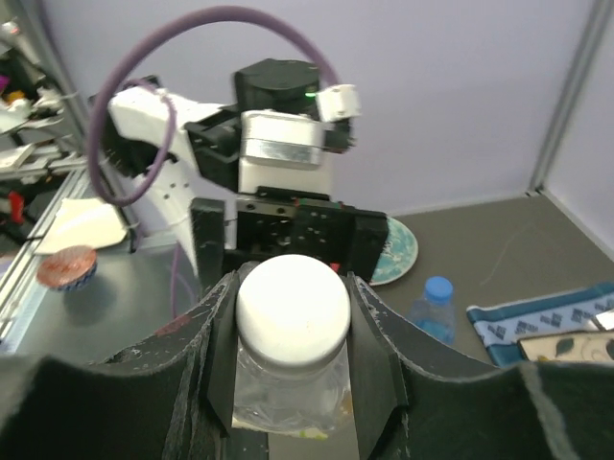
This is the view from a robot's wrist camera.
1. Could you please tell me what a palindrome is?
A palindrome is a word or phrase that reads the same forwards and backwards, such as "level".
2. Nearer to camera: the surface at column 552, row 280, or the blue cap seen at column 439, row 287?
blue cap seen at column 439, row 287
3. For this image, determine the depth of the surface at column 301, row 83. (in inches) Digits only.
10.2
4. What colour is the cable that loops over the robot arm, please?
Dull purple
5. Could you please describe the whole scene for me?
A gripper in the foreground is holding a clear container with a round white top above a grey work surface. Behind it stands a white and black robot arm with a purple cable looping over it, in front of pale panels. A plate, a bottle and some patterned cloth are on the right, while a bowl and a cluttered area are on the left.
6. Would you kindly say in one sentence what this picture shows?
It shows a gripper holding a white-topped container at a grey work surface, with a robot arm and various household items behind it.
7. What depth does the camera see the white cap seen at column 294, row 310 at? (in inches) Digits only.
4.8
